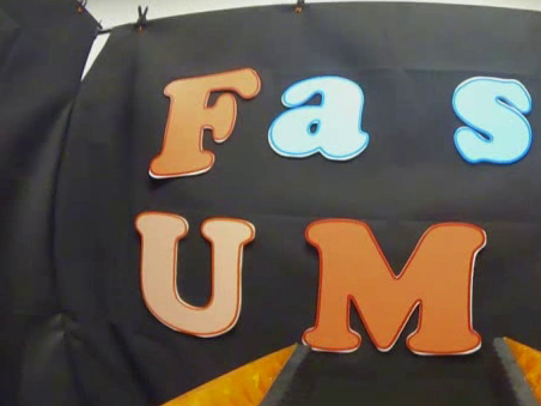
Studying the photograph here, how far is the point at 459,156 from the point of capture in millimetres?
642

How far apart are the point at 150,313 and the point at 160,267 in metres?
0.134

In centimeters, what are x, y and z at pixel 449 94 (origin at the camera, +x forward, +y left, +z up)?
(66.7, -34.4, 24.8)

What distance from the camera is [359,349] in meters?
0.689

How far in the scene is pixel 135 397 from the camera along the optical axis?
2.651ft

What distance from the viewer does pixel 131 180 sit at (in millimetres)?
870

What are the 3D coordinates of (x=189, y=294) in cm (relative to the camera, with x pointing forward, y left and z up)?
(80.8, 18.6, -22.0)

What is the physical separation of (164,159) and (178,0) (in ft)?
4.809

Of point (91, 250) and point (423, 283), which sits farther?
point (91, 250)

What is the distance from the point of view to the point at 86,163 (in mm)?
914

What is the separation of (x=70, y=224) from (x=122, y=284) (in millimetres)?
237

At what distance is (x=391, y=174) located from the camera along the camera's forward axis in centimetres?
67.7

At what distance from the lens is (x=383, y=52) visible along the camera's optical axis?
2.378ft

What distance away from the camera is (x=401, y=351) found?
2.177 ft

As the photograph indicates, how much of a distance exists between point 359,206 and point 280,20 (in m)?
0.522

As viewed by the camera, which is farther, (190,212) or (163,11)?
(163,11)

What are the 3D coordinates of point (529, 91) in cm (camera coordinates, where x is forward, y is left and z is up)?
(62.4, -52.0, 26.6)

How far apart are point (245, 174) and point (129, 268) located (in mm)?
393

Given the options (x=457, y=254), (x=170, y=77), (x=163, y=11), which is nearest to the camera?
(x=457, y=254)

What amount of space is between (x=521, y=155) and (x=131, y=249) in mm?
877

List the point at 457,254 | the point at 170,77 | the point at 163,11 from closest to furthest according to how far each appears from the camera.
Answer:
the point at 457,254 < the point at 170,77 < the point at 163,11

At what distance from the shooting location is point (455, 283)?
0.630m
